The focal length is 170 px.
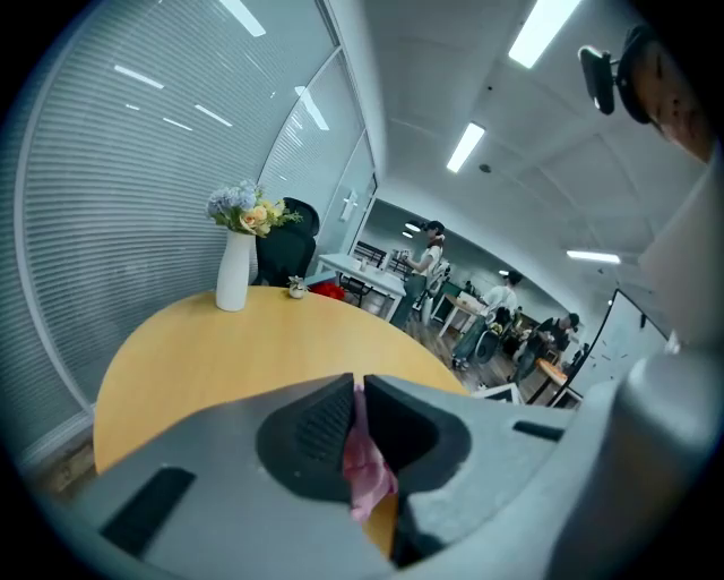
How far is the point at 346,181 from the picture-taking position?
195.0cm

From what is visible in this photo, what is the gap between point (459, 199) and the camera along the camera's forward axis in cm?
315.2

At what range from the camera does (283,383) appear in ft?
1.032

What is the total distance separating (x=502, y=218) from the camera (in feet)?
9.780

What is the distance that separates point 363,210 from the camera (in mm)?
3416

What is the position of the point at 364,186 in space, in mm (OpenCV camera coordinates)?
(99, -1812, 2700)

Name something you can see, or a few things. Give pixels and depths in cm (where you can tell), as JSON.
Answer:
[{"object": "pink strip", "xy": [364, 459]}, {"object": "vase", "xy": [235, 267], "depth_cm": 41.6}]

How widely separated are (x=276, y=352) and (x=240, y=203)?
358mm

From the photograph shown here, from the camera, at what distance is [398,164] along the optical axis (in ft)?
10.616

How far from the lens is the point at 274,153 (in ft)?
2.645

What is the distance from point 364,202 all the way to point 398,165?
1251 mm

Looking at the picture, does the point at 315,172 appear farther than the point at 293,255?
Yes

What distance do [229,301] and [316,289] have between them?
2.301 ft

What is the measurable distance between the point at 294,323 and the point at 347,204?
2284 mm

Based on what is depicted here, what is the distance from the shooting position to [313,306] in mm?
703

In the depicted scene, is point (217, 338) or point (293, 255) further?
point (293, 255)

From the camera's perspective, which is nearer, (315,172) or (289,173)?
(289,173)

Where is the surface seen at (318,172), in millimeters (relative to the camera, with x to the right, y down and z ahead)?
(-366, -1059, 1336)
